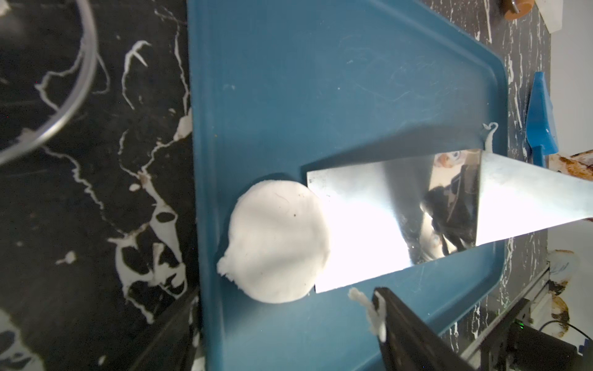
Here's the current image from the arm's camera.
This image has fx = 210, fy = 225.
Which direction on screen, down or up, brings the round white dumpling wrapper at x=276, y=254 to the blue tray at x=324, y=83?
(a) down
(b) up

b

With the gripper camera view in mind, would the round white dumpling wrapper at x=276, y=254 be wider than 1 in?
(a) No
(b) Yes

b

